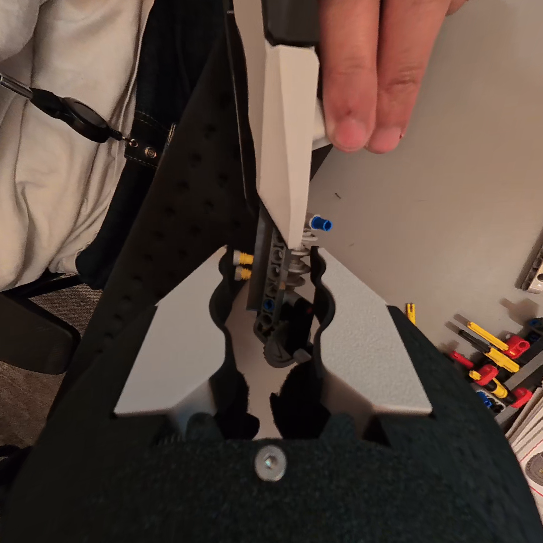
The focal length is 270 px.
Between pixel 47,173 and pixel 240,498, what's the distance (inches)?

12 in

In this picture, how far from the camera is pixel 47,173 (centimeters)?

24 cm

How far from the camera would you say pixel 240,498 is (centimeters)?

4 cm

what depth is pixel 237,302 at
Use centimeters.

23 cm

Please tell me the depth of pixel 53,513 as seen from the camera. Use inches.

2 in

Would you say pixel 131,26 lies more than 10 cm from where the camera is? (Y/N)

Y

